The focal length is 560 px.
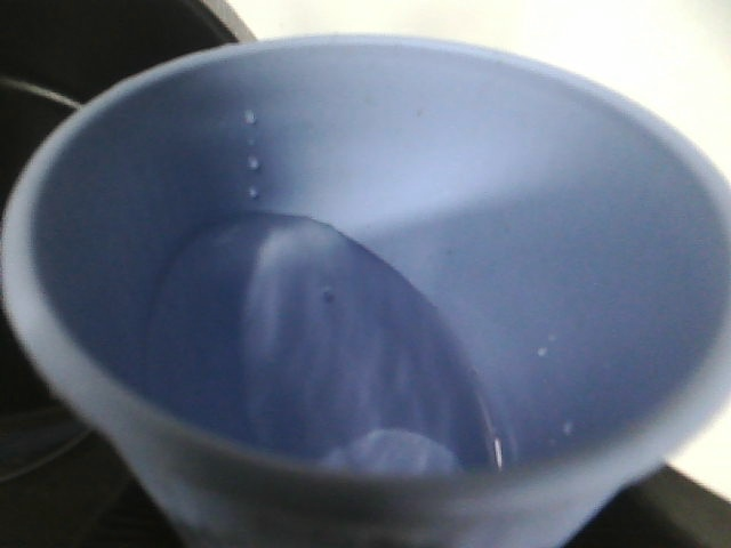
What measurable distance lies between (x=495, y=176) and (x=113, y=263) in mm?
62

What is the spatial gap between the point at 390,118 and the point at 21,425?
0.141 m

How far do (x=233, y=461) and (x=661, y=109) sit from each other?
0.318 metres

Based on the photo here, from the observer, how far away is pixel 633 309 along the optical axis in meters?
0.076

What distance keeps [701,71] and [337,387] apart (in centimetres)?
27.9

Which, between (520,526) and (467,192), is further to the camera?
(467,192)

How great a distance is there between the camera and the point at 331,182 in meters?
0.107

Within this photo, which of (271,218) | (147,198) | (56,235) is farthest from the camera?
(271,218)

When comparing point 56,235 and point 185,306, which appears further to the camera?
point 185,306

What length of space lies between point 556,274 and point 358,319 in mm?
44

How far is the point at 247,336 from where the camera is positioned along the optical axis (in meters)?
0.111

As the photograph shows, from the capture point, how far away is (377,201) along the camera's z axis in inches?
4.33

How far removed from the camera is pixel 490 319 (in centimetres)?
11.0

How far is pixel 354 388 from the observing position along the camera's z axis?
0.127 meters

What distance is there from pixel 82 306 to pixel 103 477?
2.0 centimetres

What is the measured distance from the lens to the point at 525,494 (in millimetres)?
71

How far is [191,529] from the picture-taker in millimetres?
64

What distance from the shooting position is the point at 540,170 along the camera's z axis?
89mm

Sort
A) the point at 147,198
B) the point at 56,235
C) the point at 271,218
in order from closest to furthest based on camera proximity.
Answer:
1. the point at 56,235
2. the point at 147,198
3. the point at 271,218

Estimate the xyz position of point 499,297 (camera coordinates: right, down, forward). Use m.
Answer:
(0.026, 0.007, 0.106)

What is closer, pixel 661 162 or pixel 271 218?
pixel 661 162

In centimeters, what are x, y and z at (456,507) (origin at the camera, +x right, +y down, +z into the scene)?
(1.0, 2.6, 5.9)

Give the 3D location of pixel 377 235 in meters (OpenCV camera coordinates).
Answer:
(0.003, -0.005, 0.114)
